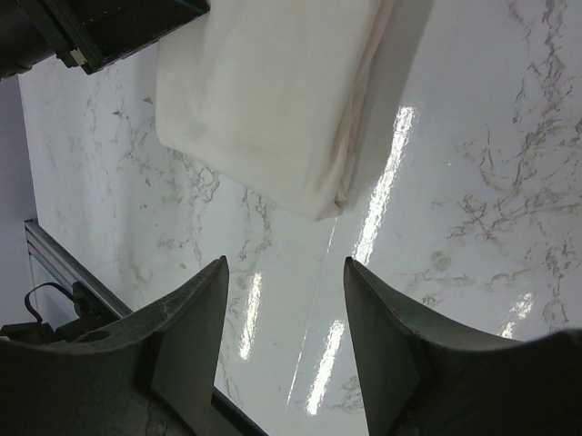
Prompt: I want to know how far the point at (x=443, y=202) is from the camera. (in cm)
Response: About 21.9 centimetres from the camera.

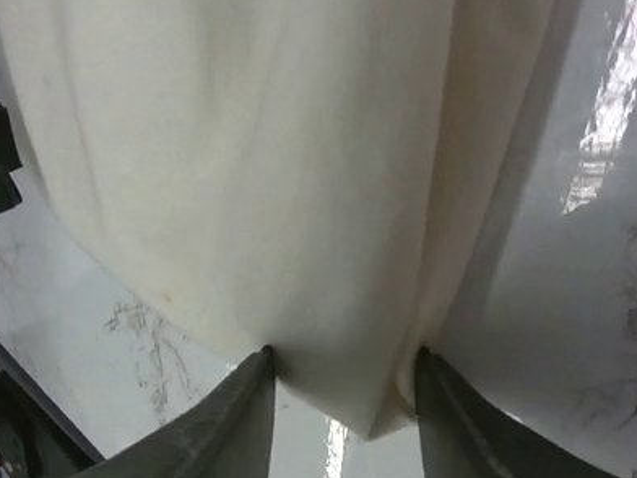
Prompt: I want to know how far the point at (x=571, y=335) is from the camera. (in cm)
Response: About 12.1 centimetres from the camera.

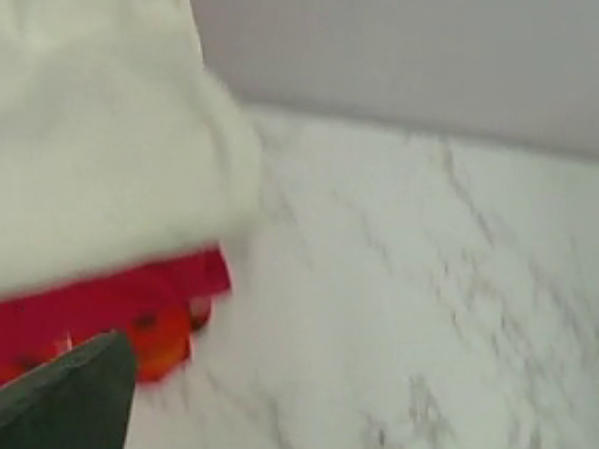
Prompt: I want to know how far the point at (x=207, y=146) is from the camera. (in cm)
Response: About 40.0 centimetres from the camera.

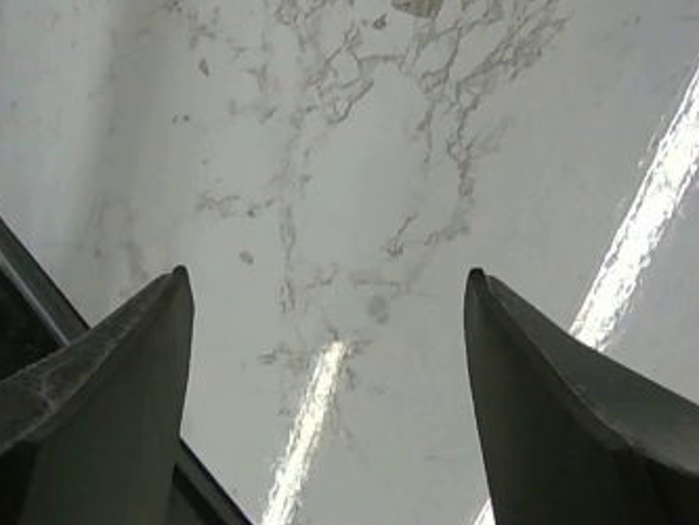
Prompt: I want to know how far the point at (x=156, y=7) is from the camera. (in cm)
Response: About 45.5 centimetres from the camera.

